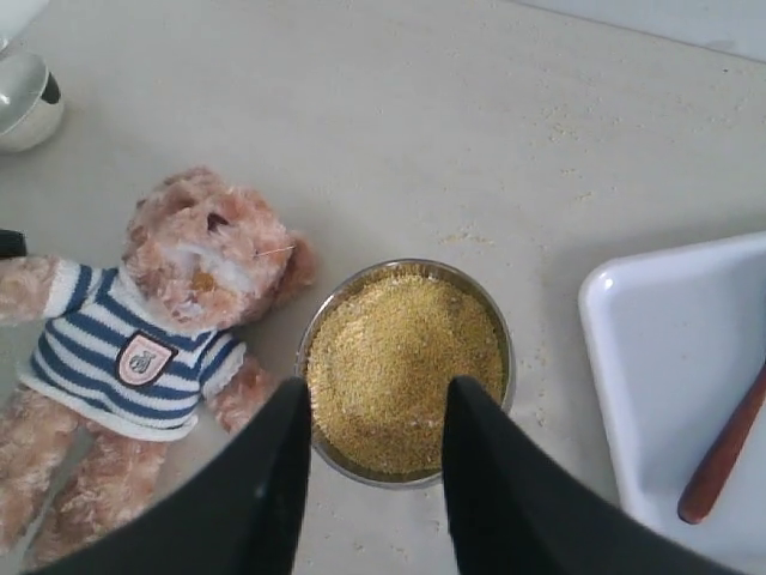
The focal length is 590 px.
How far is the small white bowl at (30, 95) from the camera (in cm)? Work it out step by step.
Physical size: about 10.9 cm
Edges: (32, 54), (32, 147)
Apparent size = 147 - 54 = 93 px
Distance from the camera = focal length * physical size / apparent size = 590 * 10.9 / 93 = 69.2 cm
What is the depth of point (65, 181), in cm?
65.5
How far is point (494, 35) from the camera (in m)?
0.537
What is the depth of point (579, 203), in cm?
43.6
